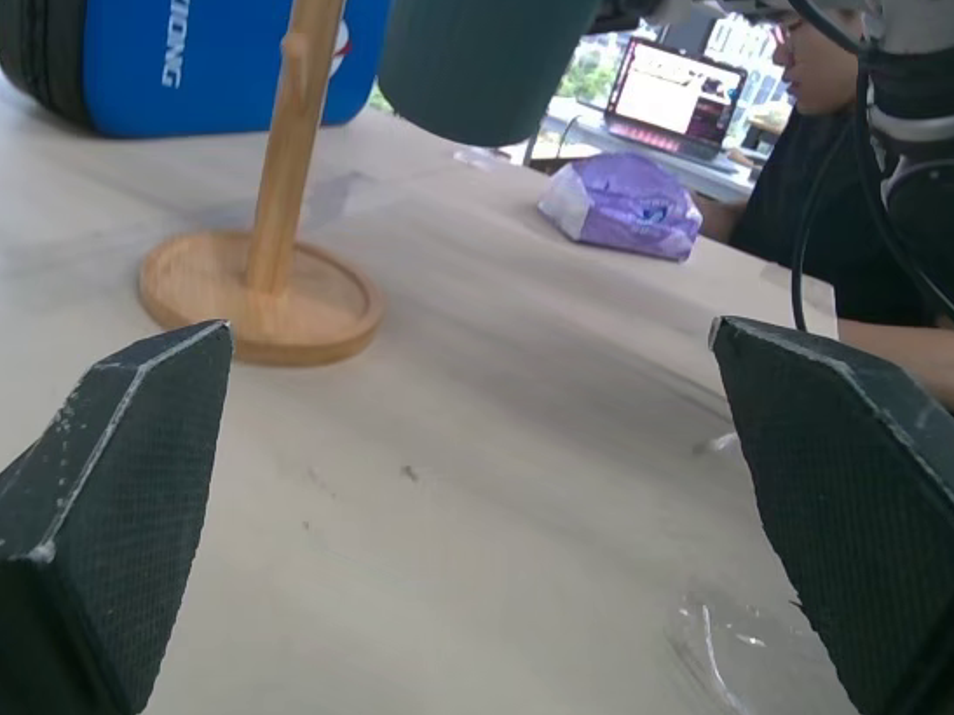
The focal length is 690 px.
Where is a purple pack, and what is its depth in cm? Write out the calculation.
Location: (621, 206)
Opposite edges: (546, 186), (702, 217)
Span in pixels = sqrt((702 - 546)**2 + (217 - 186)**2) = 159 px
True span ~ 13.6 cm
Distance from the camera = focal length * true span / span in pixels = 690 * 13.6 / 159 = 59.0 cm
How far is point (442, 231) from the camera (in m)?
0.522
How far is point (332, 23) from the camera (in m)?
0.279
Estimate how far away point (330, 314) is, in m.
0.333
